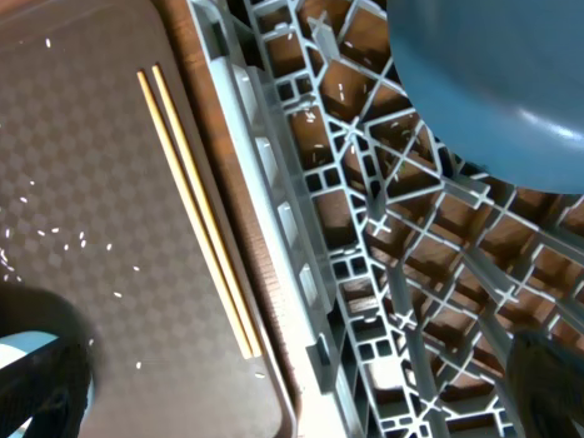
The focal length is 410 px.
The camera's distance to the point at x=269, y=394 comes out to 34.5 cm.
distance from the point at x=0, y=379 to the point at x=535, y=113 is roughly 20.5 cm
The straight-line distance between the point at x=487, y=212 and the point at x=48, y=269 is 36.1 cm.
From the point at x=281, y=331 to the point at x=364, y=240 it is 10.4 cm.
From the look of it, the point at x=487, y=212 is 28.0 cm from the camera.
